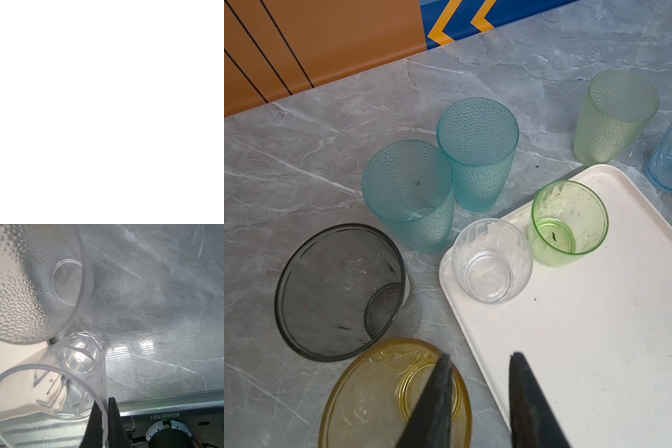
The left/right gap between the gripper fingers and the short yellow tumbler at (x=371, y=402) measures 63 millimetres left.
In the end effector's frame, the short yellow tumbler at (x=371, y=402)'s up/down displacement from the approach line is 82 millimetres down.
